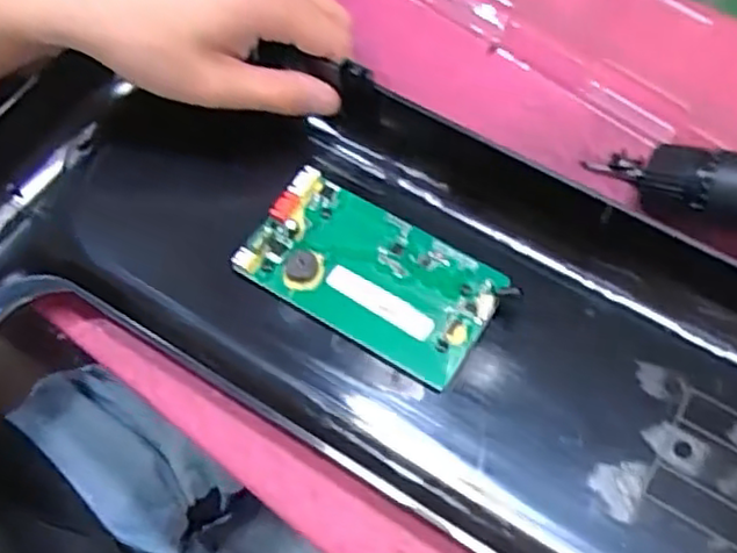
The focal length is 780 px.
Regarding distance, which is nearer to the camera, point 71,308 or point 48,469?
point 71,308

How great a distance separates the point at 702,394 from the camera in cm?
31.7

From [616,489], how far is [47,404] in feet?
1.190

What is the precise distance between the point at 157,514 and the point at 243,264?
230 millimetres

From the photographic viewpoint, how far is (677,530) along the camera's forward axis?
0.295 m

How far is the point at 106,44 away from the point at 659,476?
28.6 cm

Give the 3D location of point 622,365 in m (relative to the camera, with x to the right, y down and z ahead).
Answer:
(0.106, 0.037, 0.325)

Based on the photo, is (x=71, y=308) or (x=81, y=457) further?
(x=81, y=457)

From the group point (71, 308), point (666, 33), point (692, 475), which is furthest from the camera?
point (666, 33)

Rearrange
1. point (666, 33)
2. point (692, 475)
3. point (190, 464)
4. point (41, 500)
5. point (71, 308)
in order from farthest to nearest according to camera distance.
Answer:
point (190, 464)
point (41, 500)
point (666, 33)
point (71, 308)
point (692, 475)

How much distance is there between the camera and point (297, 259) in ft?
1.114

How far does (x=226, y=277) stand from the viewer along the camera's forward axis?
472 mm

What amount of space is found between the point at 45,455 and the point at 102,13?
0.282m

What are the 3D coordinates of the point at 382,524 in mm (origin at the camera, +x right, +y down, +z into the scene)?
(5, 96, 302)

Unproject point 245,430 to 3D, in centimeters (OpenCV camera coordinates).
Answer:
(-5.0, 6.3, 31.9)

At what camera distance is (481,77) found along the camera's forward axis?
1.339 feet

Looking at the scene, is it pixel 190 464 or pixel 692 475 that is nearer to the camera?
pixel 692 475

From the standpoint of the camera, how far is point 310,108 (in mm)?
364

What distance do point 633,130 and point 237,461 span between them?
0.794 feet

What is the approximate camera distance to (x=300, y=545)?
1.661 feet

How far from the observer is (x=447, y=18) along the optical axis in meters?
0.419

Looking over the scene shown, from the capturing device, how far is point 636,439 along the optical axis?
0.311 metres

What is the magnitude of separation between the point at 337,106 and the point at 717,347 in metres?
0.198
